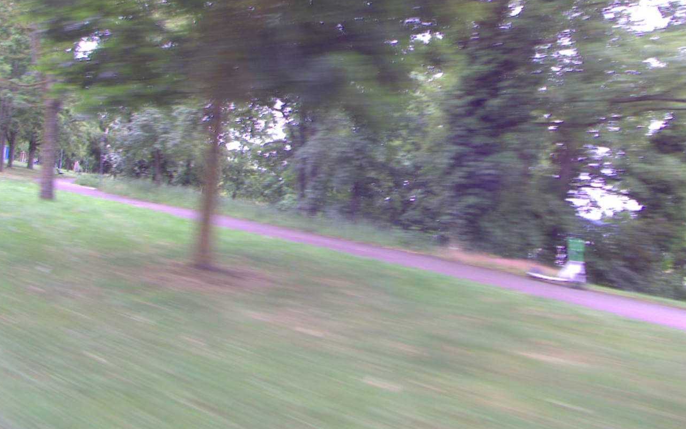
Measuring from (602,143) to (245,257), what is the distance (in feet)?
46.9

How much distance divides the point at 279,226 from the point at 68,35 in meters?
13.5

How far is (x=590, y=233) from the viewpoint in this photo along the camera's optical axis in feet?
55.9

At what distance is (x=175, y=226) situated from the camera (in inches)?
525

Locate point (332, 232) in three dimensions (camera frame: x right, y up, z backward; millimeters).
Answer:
(-310, -579, -17744)

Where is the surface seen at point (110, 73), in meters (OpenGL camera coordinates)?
(-3.01, 1.77, -7.21)

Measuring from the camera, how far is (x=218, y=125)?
280 inches

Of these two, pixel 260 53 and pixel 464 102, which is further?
pixel 464 102

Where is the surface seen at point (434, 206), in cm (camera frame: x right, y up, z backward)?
(528, 44, -3019)

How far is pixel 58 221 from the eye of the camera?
435 inches

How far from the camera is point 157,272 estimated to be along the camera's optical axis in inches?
271

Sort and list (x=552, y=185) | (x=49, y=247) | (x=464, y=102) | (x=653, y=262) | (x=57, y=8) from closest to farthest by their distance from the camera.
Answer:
(x=57, y=8) → (x=49, y=247) → (x=464, y=102) → (x=552, y=185) → (x=653, y=262)

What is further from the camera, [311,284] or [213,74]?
[311,284]

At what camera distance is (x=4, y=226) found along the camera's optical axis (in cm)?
962

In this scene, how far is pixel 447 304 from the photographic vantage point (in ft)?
23.6

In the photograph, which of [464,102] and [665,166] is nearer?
[464,102]

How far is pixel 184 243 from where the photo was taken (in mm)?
9701

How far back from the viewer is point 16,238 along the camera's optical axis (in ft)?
28.5

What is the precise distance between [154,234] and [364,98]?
6.51 metres

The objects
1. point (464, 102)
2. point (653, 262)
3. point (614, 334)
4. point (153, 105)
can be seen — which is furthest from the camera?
point (653, 262)

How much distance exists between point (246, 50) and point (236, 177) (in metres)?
46.1

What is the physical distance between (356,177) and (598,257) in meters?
8.78

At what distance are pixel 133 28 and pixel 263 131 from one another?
2252cm
